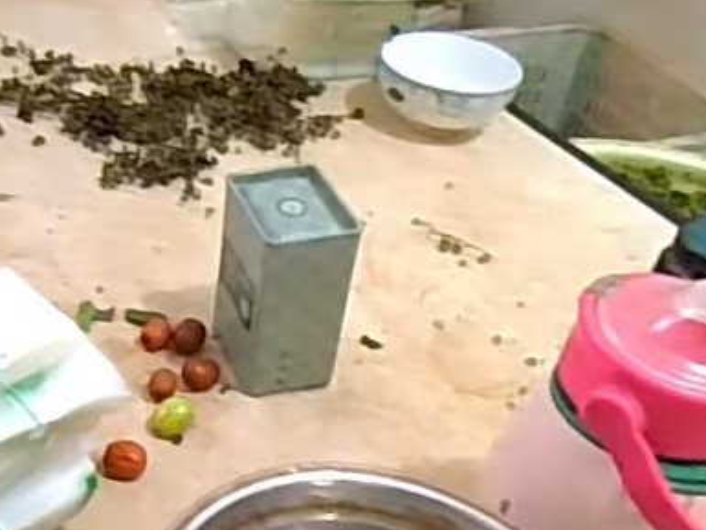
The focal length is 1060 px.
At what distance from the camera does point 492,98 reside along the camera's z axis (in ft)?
3.15

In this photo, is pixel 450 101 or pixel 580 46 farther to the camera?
pixel 580 46

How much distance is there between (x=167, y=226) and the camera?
806 mm

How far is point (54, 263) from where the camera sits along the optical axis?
2.477ft

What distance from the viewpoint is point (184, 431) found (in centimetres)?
63.5

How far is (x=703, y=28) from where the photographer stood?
1.64 metres

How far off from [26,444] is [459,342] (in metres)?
0.37

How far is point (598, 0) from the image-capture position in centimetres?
172.0

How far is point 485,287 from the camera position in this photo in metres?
0.82

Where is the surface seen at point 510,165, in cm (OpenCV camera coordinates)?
(12.6, -8.4, 98.8)

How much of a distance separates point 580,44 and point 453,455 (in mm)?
1197

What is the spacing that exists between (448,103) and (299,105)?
5.12 inches

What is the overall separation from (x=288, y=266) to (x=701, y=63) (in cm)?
117.2

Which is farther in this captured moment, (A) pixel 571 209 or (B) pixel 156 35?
(B) pixel 156 35

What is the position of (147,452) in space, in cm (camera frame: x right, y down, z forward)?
(-12.0, 11.0, 61.0)

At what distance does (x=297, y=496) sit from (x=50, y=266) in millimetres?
349

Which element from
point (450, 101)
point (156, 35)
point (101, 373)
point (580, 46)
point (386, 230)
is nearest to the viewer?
point (101, 373)

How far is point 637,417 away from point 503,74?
0.54 metres

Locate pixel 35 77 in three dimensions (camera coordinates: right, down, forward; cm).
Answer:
(-29.4, -17.7, 95.8)

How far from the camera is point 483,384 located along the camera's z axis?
0.73 meters

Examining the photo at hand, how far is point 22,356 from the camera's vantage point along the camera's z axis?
0.46 meters

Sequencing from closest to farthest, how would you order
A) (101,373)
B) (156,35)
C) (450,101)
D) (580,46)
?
(101,373)
(450,101)
(156,35)
(580,46)

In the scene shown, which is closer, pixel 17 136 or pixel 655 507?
pixel 655 507
